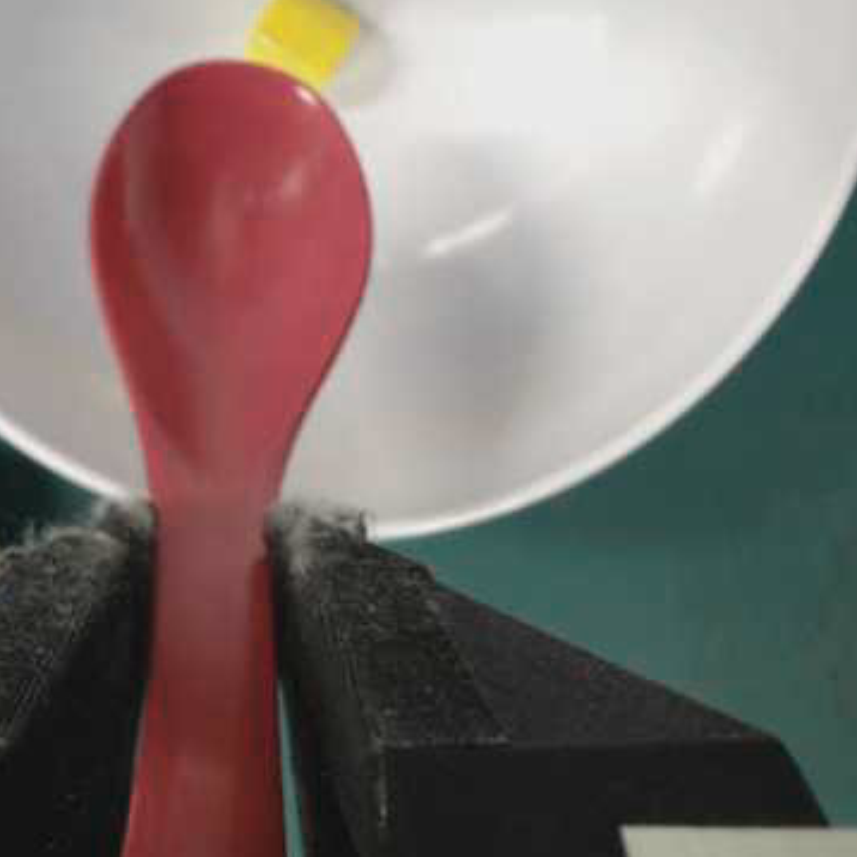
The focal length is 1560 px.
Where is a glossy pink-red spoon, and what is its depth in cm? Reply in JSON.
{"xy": [226, 307], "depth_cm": 17.2}
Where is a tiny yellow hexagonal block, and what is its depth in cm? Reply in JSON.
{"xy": [305, 32], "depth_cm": 25.3}
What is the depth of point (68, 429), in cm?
23.6
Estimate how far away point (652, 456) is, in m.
0.291
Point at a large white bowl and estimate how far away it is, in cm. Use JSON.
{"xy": [628, 235], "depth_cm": 24.0}
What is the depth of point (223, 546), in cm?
14.6
